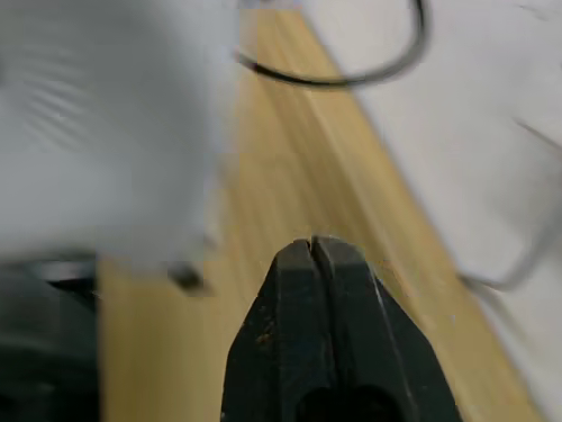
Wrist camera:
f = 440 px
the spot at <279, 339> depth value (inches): 2.6
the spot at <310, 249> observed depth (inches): 3.5
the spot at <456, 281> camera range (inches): 15.0
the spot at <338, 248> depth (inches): 3.3
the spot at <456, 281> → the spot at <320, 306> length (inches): 13.7
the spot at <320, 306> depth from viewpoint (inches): 2.7
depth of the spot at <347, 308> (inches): 2.6
